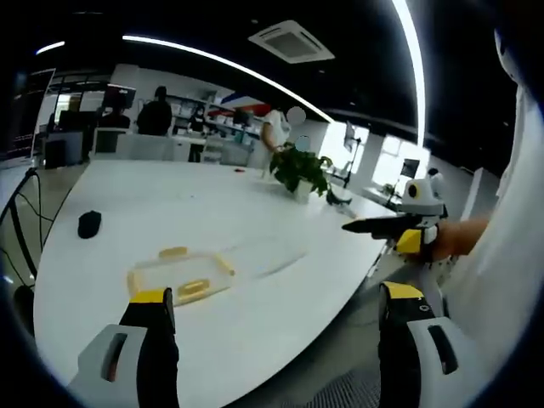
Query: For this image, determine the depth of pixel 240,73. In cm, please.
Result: 388.4
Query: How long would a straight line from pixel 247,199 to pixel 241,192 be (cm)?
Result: 8.4
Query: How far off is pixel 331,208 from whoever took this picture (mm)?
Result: 1033
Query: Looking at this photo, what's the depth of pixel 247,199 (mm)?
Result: 779
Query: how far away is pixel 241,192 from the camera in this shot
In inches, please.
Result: 33.3
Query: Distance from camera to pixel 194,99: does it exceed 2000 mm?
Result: Yes.
